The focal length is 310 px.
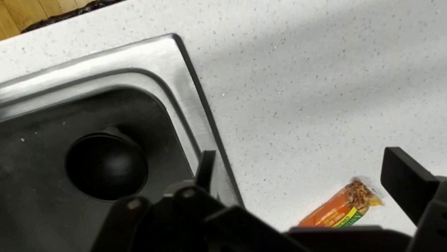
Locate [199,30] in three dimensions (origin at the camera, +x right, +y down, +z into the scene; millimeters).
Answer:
(-25, -103, 331)

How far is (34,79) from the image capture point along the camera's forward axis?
1.149ft

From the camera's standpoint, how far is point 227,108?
1.208ft

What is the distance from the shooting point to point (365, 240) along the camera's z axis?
0.281ft

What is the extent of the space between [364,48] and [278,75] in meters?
0.101

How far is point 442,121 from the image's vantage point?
0.377 meters

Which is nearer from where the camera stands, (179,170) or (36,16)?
(179,170)

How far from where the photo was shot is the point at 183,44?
1.107 feet

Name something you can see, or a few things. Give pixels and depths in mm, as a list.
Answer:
- bowl [107, 167]: 523 mm

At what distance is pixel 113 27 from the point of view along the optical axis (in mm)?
331

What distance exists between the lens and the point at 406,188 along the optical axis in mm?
131

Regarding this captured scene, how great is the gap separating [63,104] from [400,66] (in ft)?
1.311

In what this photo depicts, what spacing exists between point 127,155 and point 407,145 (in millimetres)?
419

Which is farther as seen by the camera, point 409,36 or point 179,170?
point 179,170

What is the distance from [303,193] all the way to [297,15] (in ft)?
0.768

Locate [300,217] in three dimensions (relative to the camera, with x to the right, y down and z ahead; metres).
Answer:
(0.111, 0.133, 0.437)

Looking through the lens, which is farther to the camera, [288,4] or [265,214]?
[265,214]

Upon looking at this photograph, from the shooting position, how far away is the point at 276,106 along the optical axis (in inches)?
14.44
